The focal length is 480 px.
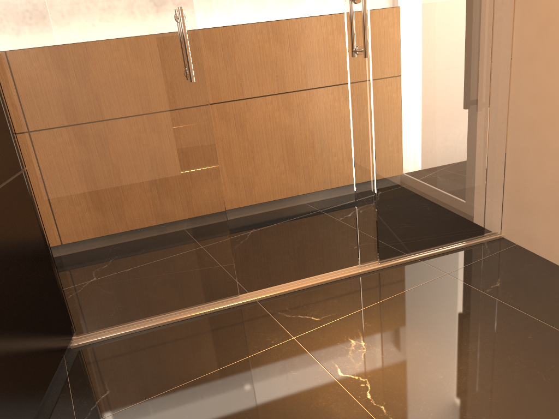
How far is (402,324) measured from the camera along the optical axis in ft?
7.71

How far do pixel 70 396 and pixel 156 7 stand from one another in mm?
1750

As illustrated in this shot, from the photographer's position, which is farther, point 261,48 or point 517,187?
point 261,48

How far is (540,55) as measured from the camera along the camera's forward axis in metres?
2.53

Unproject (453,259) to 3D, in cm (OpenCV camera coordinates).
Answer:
(104, 30, 289)

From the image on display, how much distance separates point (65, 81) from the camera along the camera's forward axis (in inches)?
83.0

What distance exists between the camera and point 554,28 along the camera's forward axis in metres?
2.41

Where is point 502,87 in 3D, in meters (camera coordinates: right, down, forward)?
(1.27, -0.69, 2.75)

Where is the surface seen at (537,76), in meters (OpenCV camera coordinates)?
(1.37, -0.71, 2.57)

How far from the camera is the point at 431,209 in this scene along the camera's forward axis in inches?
113

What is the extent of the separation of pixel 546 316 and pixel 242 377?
1449mm

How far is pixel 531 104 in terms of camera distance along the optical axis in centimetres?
265

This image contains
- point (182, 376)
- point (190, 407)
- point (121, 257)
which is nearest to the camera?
point (190, 407)

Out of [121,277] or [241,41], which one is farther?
[241,41]

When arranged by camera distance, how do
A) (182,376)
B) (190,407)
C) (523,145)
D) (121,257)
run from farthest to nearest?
(523,145)
(121,257)
(182,376)
(190,407)

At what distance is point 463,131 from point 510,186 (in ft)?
1.65

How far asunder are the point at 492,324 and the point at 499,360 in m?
0.26

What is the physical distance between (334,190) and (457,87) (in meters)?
1.62

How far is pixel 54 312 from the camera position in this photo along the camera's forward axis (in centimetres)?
228

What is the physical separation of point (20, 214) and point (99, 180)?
0.37 m

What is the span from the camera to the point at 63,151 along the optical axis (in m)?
2.20

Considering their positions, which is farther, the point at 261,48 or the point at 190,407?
the point at 261,48

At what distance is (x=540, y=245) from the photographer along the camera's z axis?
2.80 meters
